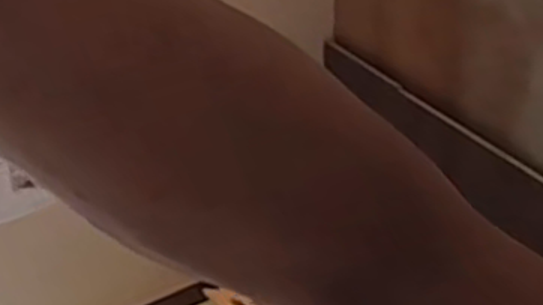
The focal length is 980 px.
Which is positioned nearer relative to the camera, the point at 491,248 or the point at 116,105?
the point at 116,105

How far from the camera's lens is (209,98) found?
0.301m

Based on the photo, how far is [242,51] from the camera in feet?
1.020

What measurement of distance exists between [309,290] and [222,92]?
0.236ft

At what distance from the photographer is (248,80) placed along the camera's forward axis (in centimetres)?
30.8

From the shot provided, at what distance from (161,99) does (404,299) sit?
9.6cm

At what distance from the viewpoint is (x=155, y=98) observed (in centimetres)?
29.1

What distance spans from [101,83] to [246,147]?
0.050 m

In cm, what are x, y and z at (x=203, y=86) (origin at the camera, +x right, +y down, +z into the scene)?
(-2.1, -2.0, 30.0)

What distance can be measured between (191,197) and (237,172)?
16 millimetres

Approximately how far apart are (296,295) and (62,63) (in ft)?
0.366

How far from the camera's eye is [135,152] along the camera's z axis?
0.959 ft

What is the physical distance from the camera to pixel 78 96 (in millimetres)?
283

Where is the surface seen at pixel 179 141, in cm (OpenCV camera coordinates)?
(-2.8, -0.3, 29.7)

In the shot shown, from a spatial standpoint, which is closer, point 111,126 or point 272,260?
point 111,126

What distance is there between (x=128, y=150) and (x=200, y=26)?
4.6 centimetres

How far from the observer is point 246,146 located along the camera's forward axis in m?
0.305

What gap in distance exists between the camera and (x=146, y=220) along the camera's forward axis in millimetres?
311

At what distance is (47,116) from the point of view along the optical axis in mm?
286

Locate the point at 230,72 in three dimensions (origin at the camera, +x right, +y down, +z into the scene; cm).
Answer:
(-1.3, -2.5, 30.6)
